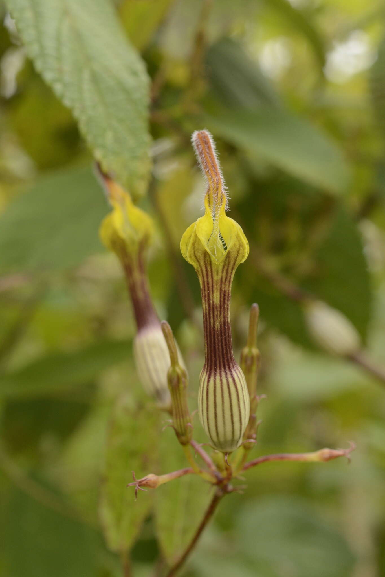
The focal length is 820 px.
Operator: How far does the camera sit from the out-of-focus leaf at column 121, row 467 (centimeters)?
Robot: Roughly 15.6 cm.
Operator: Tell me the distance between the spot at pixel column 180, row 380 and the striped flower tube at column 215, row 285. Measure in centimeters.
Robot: Roughly 1.7 cm.
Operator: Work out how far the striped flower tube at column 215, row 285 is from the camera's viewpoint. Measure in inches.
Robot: Roughly 4.7 in.
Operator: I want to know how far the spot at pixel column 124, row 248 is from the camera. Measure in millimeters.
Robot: Roughly 145 mm.
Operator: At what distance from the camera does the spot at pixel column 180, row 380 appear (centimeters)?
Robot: Roughly 12.5 cm.
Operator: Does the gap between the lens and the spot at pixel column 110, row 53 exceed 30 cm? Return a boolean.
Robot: False
